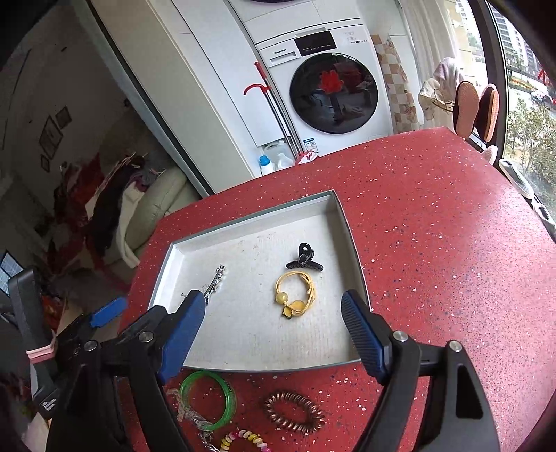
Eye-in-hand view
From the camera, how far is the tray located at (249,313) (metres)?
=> Depth: 0.241 metres.
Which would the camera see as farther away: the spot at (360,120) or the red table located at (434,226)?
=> The spot at (360,120) is deeper.
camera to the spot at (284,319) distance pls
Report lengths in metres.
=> Maybe 0.218 metres.
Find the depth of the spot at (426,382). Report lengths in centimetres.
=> Depth: 11.7 centimetres.
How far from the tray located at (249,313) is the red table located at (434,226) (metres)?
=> Somewhere around 0.251 metres.
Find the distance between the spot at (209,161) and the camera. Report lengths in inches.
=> It's 40.5 inches away.
